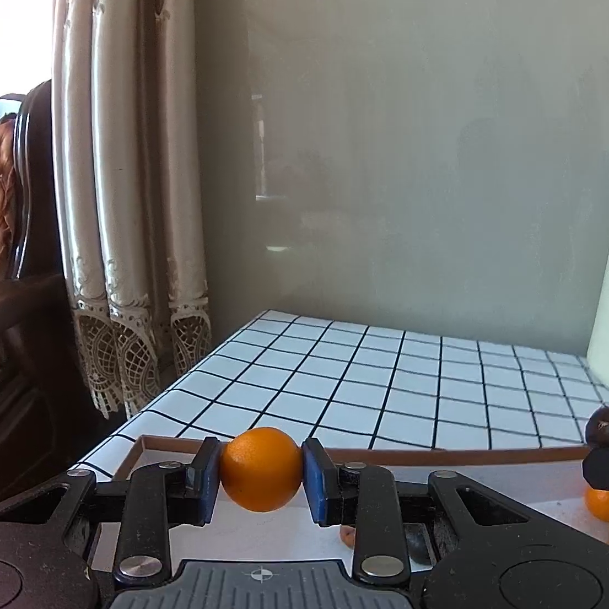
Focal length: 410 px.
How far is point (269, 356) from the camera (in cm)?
44.5
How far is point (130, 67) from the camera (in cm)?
41.2
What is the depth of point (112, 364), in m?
0.562
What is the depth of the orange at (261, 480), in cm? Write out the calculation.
Actual size ≈ 2.9 cm
Edges: (261, 427), (261, 512)
Size in the image = 512 - 427 = 85 px
Distance = focal length * actual size / size in the image = 410 * 2.9 / 85 = 14.0 cm
